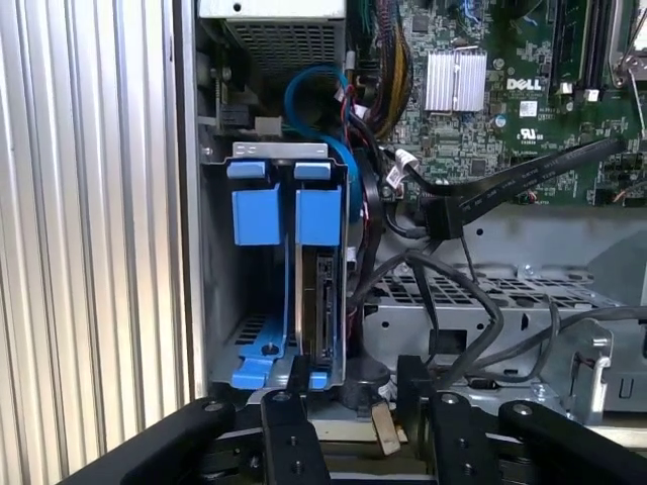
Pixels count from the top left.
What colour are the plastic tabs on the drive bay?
Blue
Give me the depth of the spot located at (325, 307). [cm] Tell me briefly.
Roughly 20.1 centimeters.
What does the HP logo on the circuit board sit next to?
The logo says DELL, not HP.
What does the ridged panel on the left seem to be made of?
Metal
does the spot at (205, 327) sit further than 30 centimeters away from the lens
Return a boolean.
False
